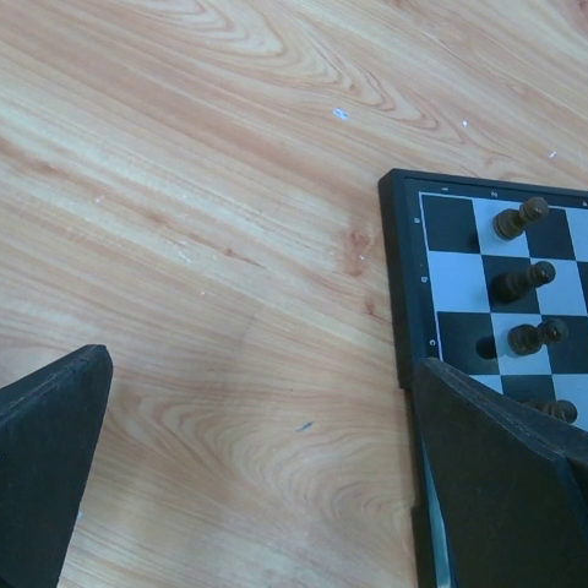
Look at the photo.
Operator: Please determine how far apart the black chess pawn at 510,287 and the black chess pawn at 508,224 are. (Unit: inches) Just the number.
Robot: 1.4
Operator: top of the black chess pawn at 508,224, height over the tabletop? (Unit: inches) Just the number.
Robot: 1.7
